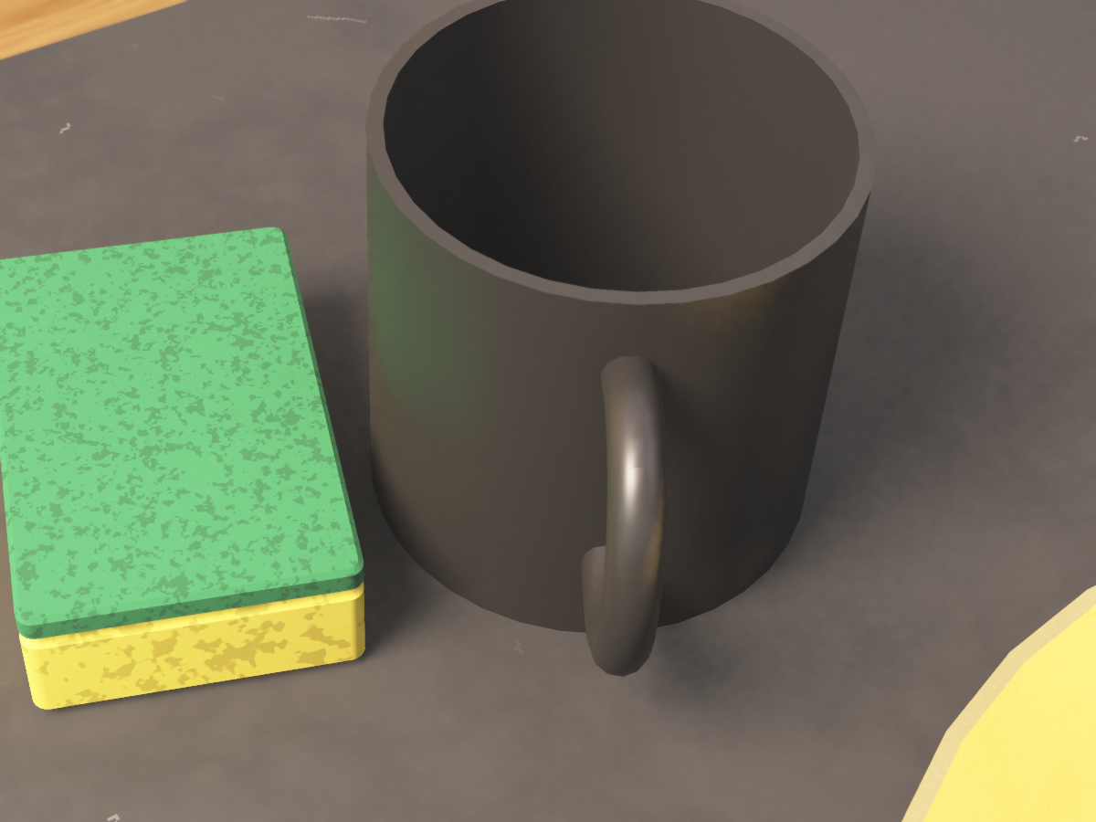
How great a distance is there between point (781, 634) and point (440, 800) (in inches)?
3.01

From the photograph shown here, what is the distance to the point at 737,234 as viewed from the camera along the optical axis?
0.435 meters

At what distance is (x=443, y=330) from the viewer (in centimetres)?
36.4

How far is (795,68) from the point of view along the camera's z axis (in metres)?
0.397

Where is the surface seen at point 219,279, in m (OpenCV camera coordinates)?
(-0.067, -0.027, 0.429)

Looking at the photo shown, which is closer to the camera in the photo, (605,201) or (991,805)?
(991,805)

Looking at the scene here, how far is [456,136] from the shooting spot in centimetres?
41.5

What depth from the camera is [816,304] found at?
365mm

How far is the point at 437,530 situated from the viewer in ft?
1.324

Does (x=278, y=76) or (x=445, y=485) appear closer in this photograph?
(x=445, y=485)

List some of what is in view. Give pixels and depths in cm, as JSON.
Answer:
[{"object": "sponge", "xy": [170, 470], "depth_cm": 39.3}]

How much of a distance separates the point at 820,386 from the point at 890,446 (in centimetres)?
6.0

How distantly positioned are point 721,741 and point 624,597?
0.062 m

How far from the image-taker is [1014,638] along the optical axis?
1.353 ft

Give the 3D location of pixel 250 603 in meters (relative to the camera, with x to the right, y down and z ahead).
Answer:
(-0.053, 0.035, 0.378)

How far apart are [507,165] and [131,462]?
0.323ft

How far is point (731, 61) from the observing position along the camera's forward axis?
16.06 inches

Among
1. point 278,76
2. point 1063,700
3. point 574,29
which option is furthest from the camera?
point 278,76
